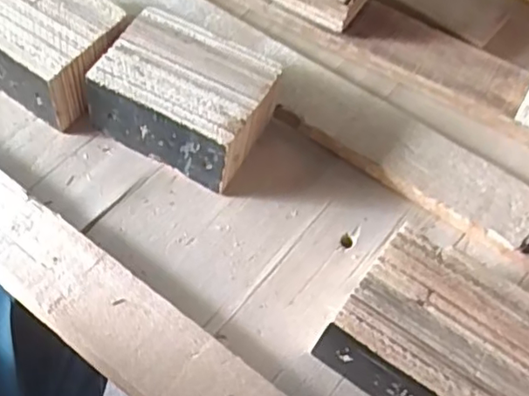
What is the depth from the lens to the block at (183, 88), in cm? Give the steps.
Edges: (104, 53), (260, 135)
Physical size across the view ≈ 13.5 cm
Size in pixels = √((260 - 104)² + (135 - 53)²) = 176 px
Focal length ≈ 610 px
Depth = focal length · physical size / size in pixels = 610 · 13.5 / 176 = 46.8 cm
